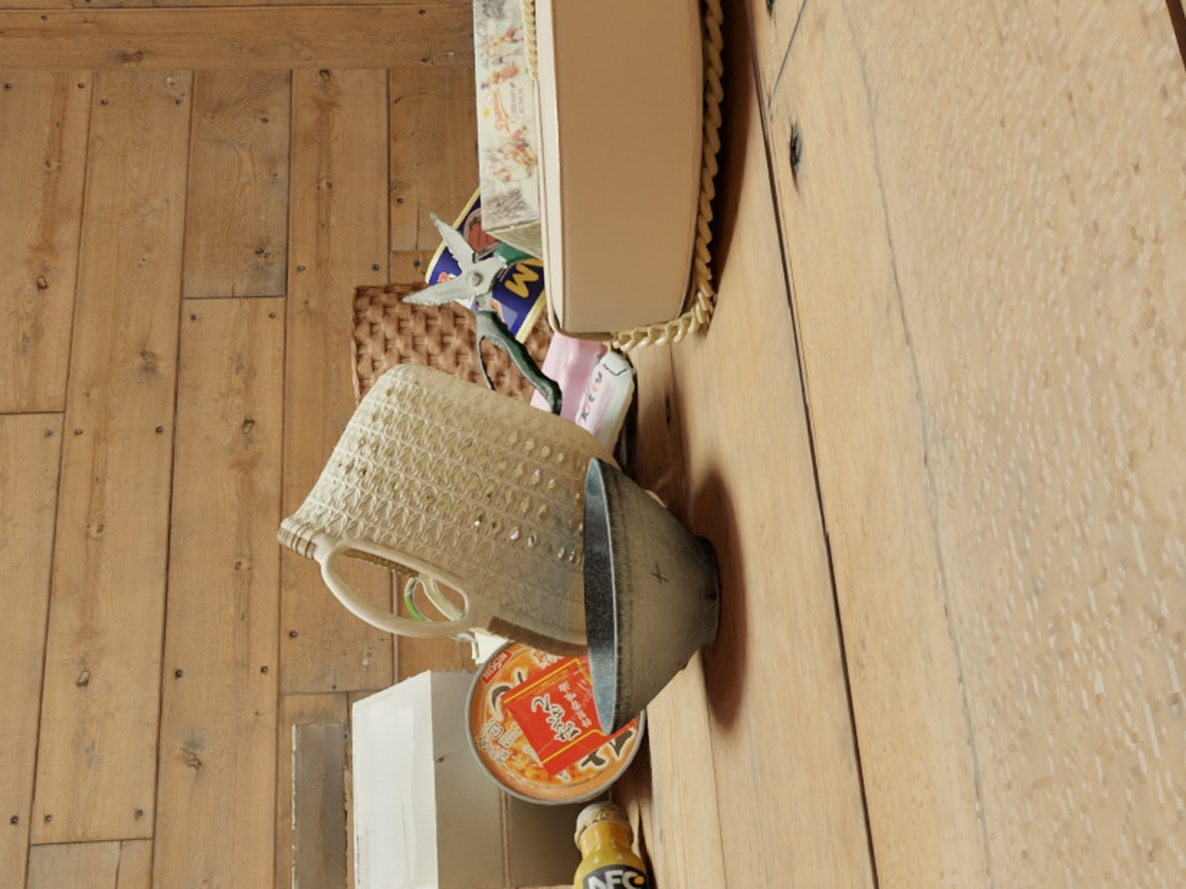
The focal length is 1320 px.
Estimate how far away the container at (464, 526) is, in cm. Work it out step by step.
Endpoints: (278, 530), (583, 569)
Real span ≈ 18.9 cm
Apparent span = √((583 - 278)² + (569 - 530)²) = 307 px
Distance from the camera = focal length × real span / apparent span = 1320 × 18.9 / 307 = 81.3 cm
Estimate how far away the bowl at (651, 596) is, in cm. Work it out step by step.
Endpoints: (602, 460), (614, 732)
Real span ≈ 13.5 cm
Apparent span = √((614 - 602)² + (732 - 460)²) = 272 px
Distance from the camera = focal length × real span / apparent span = 1320 × 13.5 / 272 = 65.5 cm
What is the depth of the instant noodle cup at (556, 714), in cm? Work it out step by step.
Endpoints: (466, 723), (644, 723)
Real span ≈ 12.9 cm
Apparent span = 644 - 466 = 178 px
Distance from the camera = focal length × real span / apparent span = 1320 × 12.9 / 178 = 95.7 cm
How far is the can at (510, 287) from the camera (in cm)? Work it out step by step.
Endpoints: (437, 248), (543, 315)
Real span ≈ 10.0 cm
Apparent span = √((543 - 437)² + (315 - 248)²) = 125 px
Distance from the camera = focal length × real span / apparent span = 1320 × 10.0 / 125 = 105.6 cm
